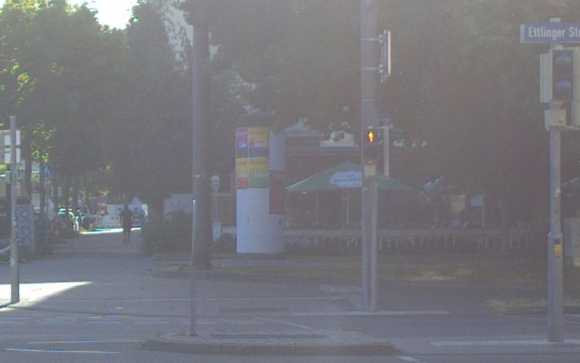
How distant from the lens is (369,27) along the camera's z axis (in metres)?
47.7

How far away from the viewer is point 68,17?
76.5 metres

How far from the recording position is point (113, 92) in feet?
246

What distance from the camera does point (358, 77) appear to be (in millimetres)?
45567

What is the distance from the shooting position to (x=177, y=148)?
237 feet

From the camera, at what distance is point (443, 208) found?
255ft

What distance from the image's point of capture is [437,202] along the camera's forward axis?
7792 cm

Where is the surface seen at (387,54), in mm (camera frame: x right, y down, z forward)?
(1677, -2171, 40845)

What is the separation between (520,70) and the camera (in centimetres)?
4464

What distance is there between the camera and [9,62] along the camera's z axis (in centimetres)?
7675
